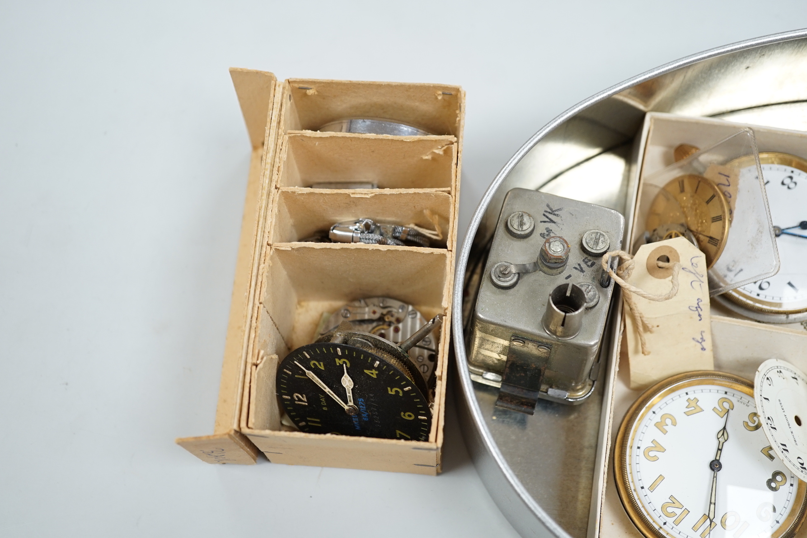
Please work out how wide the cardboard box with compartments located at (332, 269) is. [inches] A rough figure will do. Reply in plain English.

The breadth of the cardboard box with compartments located at (332, 269) is about 3 in.

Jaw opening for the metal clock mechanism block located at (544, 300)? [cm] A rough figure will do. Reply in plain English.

The real-world width of the metal clock mechanism block located at (544, 300) is close to 5 cm.

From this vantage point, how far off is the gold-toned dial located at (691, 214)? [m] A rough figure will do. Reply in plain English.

The range from the camera to the gold-toned dial located at (691, 214) is 0.38 m.

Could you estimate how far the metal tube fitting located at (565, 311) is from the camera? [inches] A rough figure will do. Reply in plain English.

In this image, the depth of the metal tube fitting located at (565, 311) is roughly 13 in.

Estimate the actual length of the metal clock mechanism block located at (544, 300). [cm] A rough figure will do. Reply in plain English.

End to end, the metal clock mechanism block located at (544, 300) spans about 8 cm.

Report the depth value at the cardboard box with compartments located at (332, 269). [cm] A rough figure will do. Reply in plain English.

The cardboard box with compartments located at (332, 269) appears at a camera distance of 38 cm.

